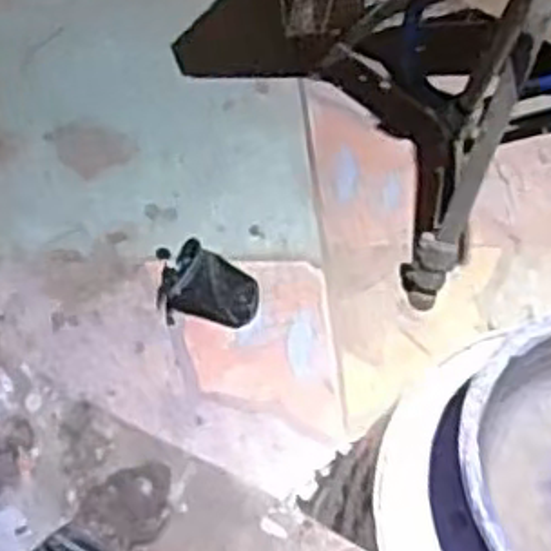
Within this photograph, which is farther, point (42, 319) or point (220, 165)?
point (220, 165)

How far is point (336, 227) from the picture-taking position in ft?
3.66

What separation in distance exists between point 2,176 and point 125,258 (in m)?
0.17

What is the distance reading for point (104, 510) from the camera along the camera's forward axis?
544 millimetres

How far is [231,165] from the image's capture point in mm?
1127

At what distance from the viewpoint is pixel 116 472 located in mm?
556

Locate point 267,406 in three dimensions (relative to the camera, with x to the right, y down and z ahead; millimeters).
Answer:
(-9, 128, 1017)

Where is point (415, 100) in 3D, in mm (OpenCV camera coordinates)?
(155, -194, 1125)

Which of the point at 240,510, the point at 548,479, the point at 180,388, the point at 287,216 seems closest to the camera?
the point at 240,510

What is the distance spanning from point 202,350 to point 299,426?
0.395ft

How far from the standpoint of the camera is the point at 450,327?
107.5cm

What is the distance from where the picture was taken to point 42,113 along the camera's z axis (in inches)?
44.06

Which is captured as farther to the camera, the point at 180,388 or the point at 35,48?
the point at 35,48

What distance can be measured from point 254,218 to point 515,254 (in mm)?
288

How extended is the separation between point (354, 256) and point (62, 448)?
59.4cm

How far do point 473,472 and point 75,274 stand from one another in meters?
0.55

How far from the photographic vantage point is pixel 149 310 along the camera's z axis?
1.04m

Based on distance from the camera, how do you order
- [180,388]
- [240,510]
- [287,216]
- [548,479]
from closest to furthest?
[240,510] < [548,479] < [180,388] < [287,216]

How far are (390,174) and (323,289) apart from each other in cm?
16.1

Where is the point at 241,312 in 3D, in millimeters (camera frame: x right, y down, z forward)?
(-35, 37, 1046)

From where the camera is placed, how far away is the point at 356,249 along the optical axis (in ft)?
3.63

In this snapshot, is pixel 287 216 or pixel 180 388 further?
pixel 287 216

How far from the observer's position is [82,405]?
1.867 ft
